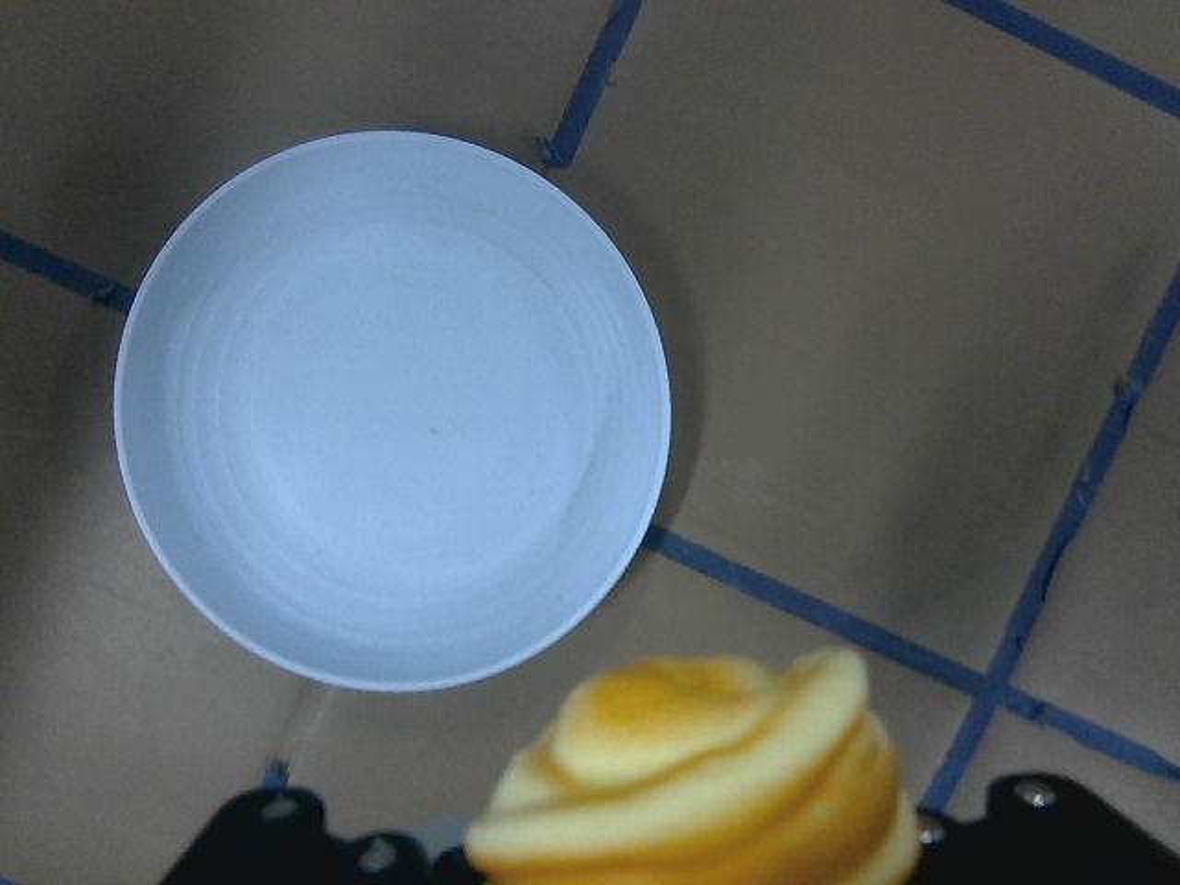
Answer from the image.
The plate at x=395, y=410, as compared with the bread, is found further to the left in the image.
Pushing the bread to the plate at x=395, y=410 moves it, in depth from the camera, farther
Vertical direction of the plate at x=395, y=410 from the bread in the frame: up
